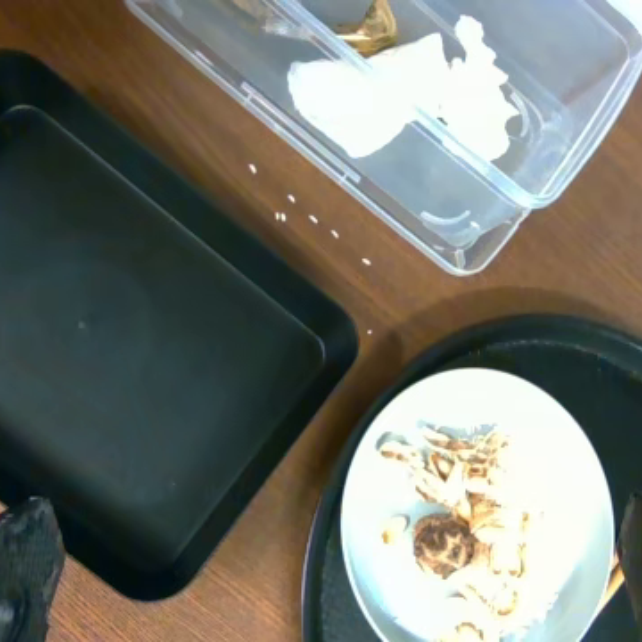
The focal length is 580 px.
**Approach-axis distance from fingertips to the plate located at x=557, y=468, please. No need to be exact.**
230mm.

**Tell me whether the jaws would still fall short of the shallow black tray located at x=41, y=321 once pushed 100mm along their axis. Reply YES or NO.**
YES.

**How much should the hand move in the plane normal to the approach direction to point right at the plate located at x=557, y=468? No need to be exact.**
140mm to the right and 182mm down.

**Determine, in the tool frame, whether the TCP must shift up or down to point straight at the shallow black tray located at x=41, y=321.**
Down.

